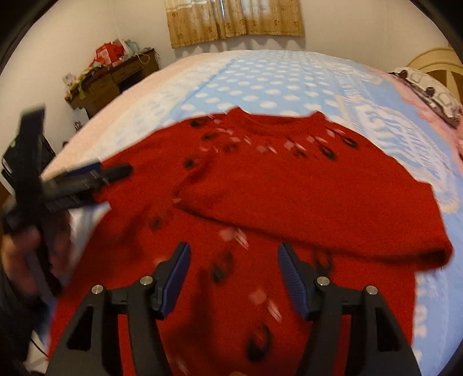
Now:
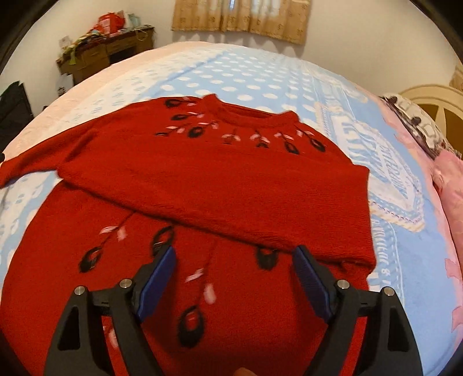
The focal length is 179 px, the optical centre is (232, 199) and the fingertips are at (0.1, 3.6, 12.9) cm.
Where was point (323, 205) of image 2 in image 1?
[369, 205]
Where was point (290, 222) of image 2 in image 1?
[341, 225]
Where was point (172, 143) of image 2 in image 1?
[208, 164]
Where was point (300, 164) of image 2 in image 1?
[340, 166]
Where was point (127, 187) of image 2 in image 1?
[173, 214]
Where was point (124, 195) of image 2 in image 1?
[172, 222]
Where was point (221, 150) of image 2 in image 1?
[260, 165]
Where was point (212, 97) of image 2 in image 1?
[236, 110]
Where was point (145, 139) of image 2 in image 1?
[181, 164]
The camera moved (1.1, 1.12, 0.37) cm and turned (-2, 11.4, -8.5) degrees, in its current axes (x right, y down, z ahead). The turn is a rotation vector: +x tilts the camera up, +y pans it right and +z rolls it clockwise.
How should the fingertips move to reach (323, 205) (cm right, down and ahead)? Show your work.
Match in image 1: (369, 205)
Lens distortion: too large to triangulate
Estimated depth ≈ 16.0 cm
Right of the camera ≈ 9.0 cm
Down from the camera ≈ 0.6 cm
From the fingertips = (right, down, depth) − fingertips = (9.0, 0.6, 16.0) − (0.1, 3.6, 12.9) = (8.9, -3.0, 3.1) cm
Is that point where the fingertips would close? no
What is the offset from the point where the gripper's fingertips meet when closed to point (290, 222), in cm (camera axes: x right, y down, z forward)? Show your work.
Match in image 1: (341, 225)
Lens distortion: too large to triangulate
Estimated depth ≈ 14.6 cm
Right of the camera ≈ 5.0 cm
Down from the camera ≈ 2.0 cm
From the fingertips = (right, down, depth) − fingertips = (5.0, 2.0, 14.6) − (0.1, 3.6, 12.9) = (4.9, -1.6, 1.7) cm
Is that point where the fingertips would close? no
